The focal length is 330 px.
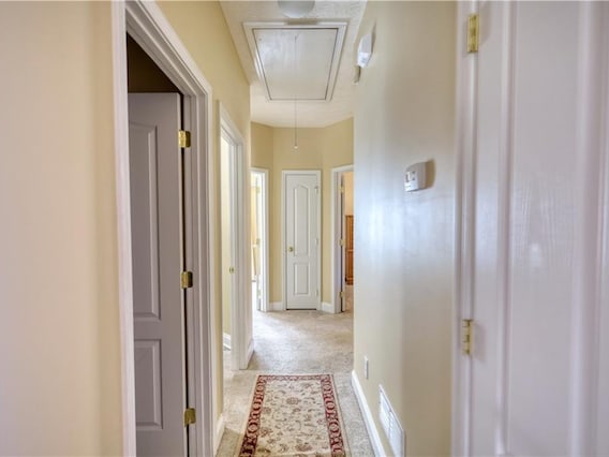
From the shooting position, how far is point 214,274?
204 cm

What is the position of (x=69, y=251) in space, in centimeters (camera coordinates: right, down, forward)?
(-57, 6, 80)

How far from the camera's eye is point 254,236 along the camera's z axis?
5.65m

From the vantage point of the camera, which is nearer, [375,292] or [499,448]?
[499,448]

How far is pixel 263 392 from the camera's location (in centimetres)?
272

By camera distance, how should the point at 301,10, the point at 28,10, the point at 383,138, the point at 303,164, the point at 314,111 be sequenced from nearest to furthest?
the point at 28,10
the point at 383,138
the point at 301,10
the point at 314,111
the point at 303,164

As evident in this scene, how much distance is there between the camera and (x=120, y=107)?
34.1 inches

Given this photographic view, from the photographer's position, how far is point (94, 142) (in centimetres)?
84

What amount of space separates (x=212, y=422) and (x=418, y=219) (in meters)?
1.63

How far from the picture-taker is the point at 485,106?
842 mm

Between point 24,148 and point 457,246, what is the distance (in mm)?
1140

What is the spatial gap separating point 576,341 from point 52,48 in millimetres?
1260

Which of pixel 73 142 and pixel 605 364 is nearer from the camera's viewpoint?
pixel 605 364

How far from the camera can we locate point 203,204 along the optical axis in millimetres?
1812

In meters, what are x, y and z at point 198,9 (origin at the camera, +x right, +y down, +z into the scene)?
(-0.54, -1.12, 1.69)

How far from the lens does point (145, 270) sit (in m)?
1.77

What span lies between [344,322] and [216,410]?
280 centimetres

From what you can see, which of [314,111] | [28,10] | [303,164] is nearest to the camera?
[28,10]

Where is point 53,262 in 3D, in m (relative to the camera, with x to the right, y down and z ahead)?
(-0.60, 0.08, 0.78)

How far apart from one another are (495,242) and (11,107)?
118 cm

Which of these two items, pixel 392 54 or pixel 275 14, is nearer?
pixel 392 54

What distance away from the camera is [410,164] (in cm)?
140

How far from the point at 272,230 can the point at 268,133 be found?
1.48 metres
